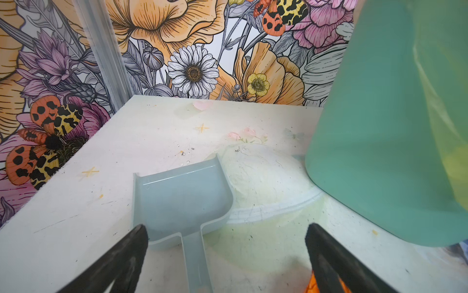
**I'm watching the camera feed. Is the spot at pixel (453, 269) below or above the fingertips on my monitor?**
Below

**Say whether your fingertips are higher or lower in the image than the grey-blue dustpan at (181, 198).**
Lower

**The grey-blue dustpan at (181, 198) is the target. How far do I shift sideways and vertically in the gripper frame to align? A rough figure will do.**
Left by 3 in, down by 3 in

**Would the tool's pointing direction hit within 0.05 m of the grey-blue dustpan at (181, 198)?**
No

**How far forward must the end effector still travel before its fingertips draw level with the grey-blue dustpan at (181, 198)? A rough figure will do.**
Around 4 in

